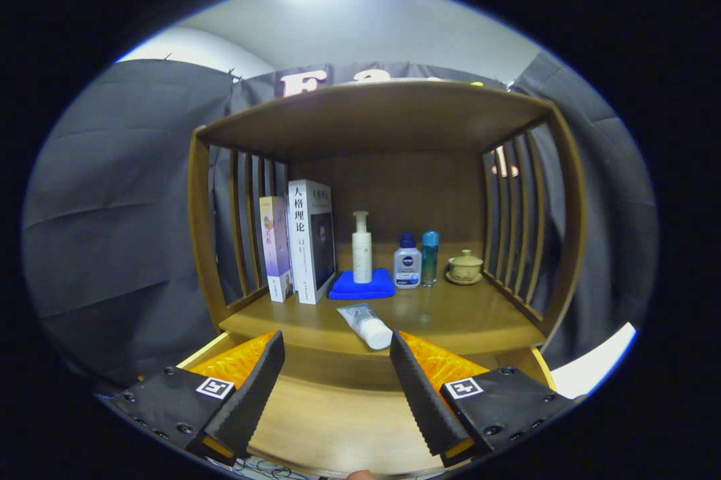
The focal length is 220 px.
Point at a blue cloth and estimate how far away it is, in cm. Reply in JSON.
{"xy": [347, 291], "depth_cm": 43.0}
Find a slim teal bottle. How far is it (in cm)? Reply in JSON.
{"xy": [430, 237], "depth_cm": 43.1}
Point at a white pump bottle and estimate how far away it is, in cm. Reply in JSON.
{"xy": [362, 241], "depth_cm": 46.8}
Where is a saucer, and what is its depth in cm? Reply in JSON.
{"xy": [460, 282], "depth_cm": 43.5}
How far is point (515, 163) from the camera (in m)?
0.284
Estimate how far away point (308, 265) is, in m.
0.399
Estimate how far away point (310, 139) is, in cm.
38.2
